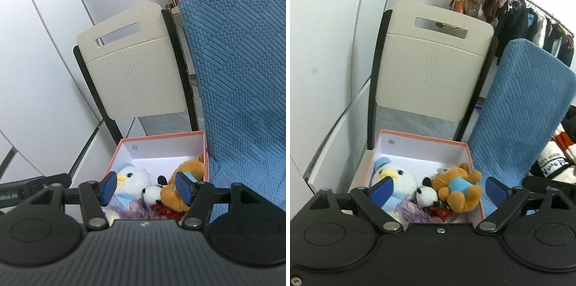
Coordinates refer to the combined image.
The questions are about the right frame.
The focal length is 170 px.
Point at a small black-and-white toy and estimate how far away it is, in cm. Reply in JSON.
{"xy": [427, 195], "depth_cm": 44.0}
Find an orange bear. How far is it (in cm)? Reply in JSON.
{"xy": [459, 187], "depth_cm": 43.8}
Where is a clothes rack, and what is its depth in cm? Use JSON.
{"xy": [540, 24], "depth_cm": 97.5}
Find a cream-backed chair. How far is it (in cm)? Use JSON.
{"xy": [433, 72], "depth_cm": 45.2}
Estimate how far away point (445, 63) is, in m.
0.43
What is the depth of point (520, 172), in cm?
71.8
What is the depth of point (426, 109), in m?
0.53
